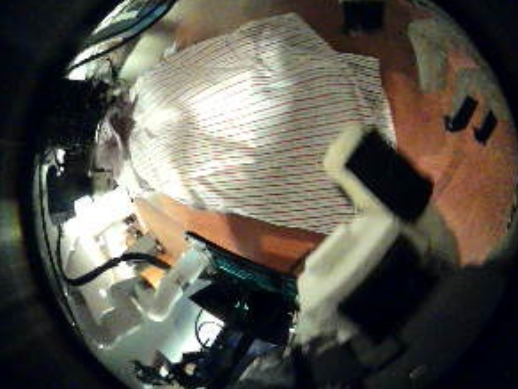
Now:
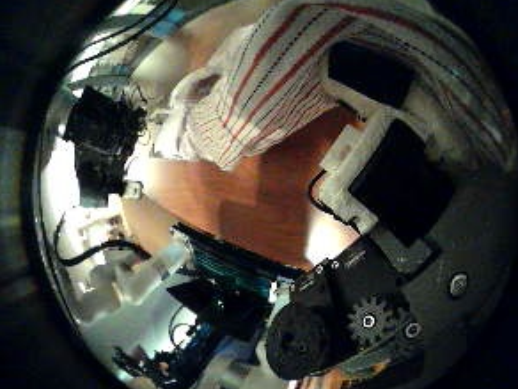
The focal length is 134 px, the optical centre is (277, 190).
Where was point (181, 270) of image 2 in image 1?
[202, 276]
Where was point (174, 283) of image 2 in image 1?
[196, 289]
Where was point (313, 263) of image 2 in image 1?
hidden
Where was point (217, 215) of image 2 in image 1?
[234, 235]
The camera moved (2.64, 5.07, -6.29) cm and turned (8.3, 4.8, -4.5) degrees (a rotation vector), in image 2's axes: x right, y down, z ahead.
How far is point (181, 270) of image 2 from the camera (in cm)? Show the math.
Match in image 1: (202, 276)
Lens distortion: too large to triangulate
Depth ≈ 43.5 cm
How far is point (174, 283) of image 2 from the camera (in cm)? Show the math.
Match in image 1: (196, 289)
Lens distortion: too large to triangulate
Depth ≈ 38.4 cm
